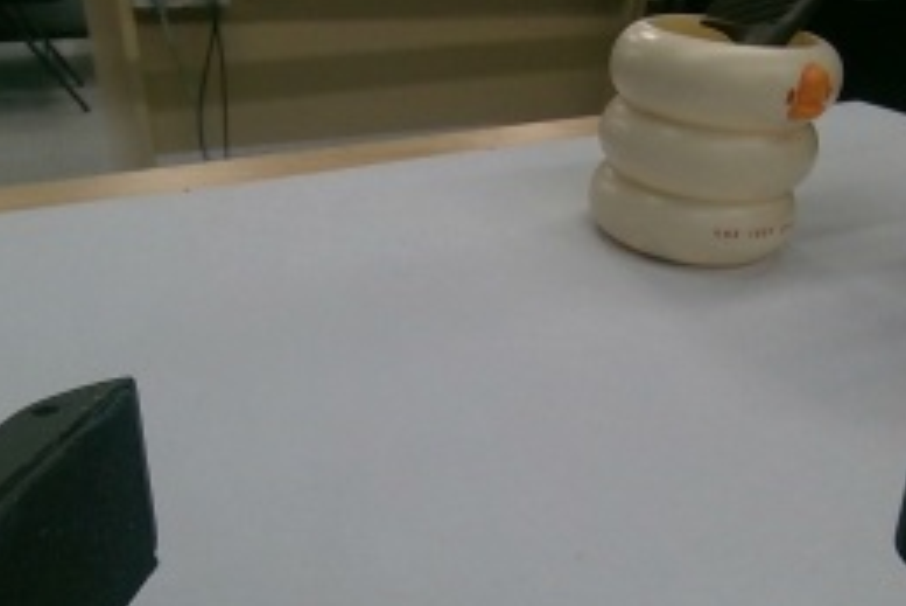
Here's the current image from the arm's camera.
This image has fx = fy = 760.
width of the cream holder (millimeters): 96
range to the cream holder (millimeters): 333
